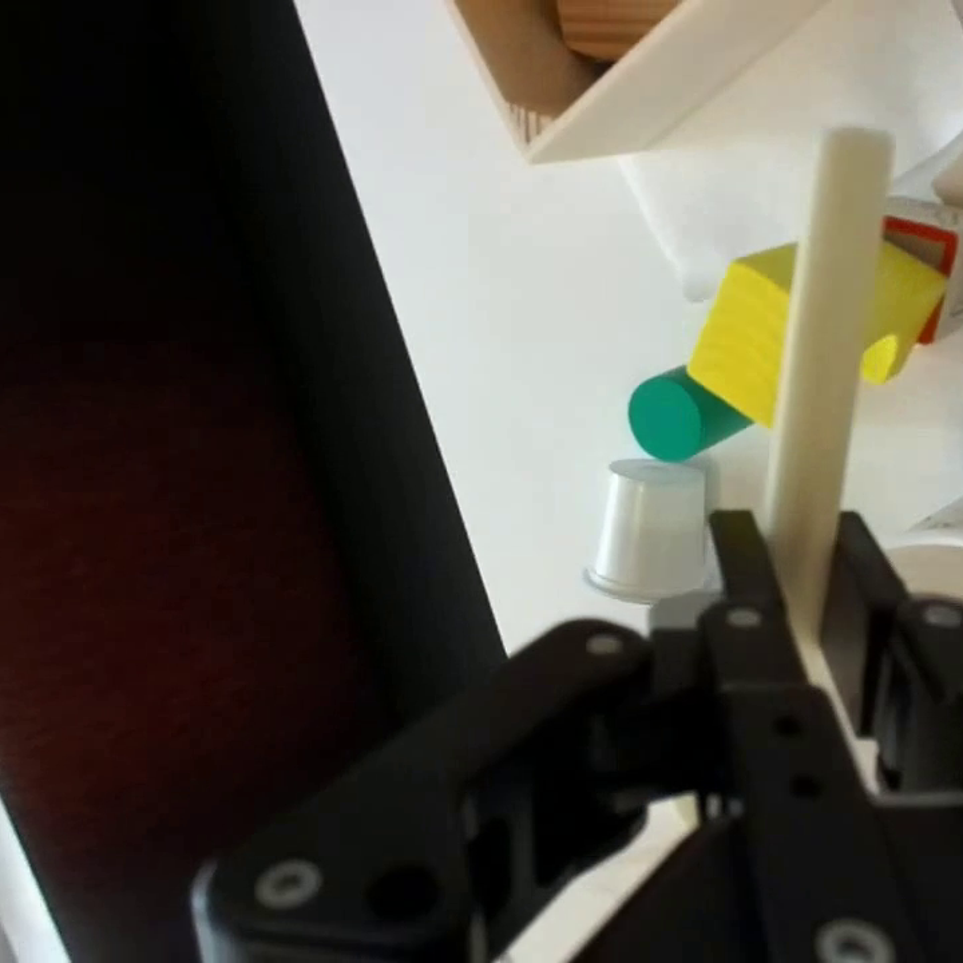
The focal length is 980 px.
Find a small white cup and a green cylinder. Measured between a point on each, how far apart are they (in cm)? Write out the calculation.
Small white cup: at (650, 528), depth ≈ 37.7 cm
Green cylinder: at (669, 417), depth ≈ 31.7 cm
Offset across the image ≈ 3.9 cm
Depth offset = 37.7 - 31.7 = 6.0 cm
Straight-line distance = √(offset across the image² + depth offset²) = √(3.9² + 6.0²) = 7.2 cm
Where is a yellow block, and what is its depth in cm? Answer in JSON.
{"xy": [736, 335], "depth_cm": 21.8}
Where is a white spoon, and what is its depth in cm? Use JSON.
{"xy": [828, 323], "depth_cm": 15.2}
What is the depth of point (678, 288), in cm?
37.2
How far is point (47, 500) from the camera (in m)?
0.943
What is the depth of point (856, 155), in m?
0.148
